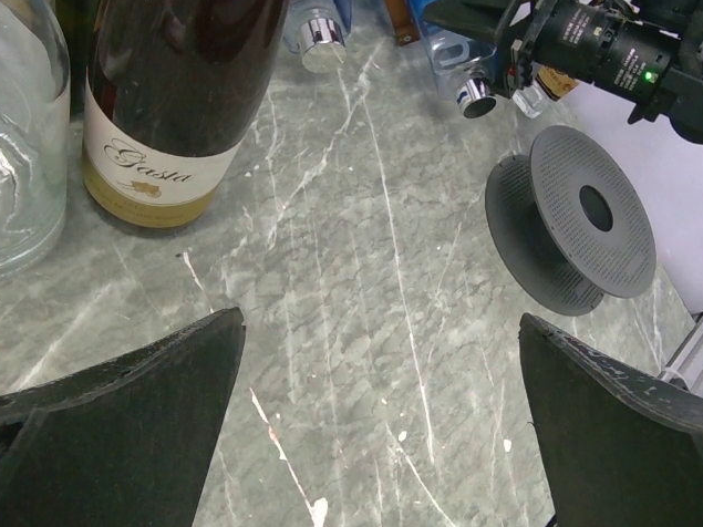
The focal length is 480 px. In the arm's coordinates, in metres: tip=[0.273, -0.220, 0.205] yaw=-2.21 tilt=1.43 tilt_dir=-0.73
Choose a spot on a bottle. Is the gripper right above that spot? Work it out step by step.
Bottle: at (184, 50)
Spot straight below the gripper: (219, 422)
Gap right in the picture ~ -0.077 m
Gap up in the picture ~ 0.101 m
Picture right, in the arm's axes = (cos(yaw), sin(yaw)) = (cos(-2.21), sin(-2.21)) = (-0.597, -0.803)
Picture up, in the arm's axes = (-sin(yaw), cos(yaw)) = (0.803, -0.597)
Move = gap right * picture right + gap up * picture up = -0.077 * (-0.597, -0.803) + 0.101 * (0.803, -0.597) = (0.127, 0.002) m
Goal = tip + move = (0.273, -0.220) + (0.127, 0.002) = (0.400, -0.218) m
Distance to move = sqrt(0.127**2 + 0.002**2) = 0.127 m
Lined up (within 0.02 m)? 0.127 >= 0.02, so no
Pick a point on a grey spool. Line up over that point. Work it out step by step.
Grey spool: at (565, 213)
Spot straight below the gripper: (219, 422)
Gap right in the picture ~ 0.267 m
Gap up in the picture ~ 0.216 m
Picture right, in the arm's axes = (cos(yaw), sin(yaw)) = (cos(-2.21), sin(-2.21)) = (-0.597, -0.803)
Picture up, in the arm's axes = (-sin(yaw), cos(yaw)) = (0.803, -0.597)
Move = gap right * picture right + gap up * picture up = 0.267 * (-0.597, -0.803) + 0.216 * (0.803, -0.597) = (0.014, -0.343) m
Goal = tip + move = (0.273, -0.220) + (0.014, -0.343) = (0.287, -0.563) m
Distance to move = sqrt(0.014**2 + (-0.343)**2) = 0.343 m
Lined up already (within 0.02 m)? 0.343 >= 0.02, so no
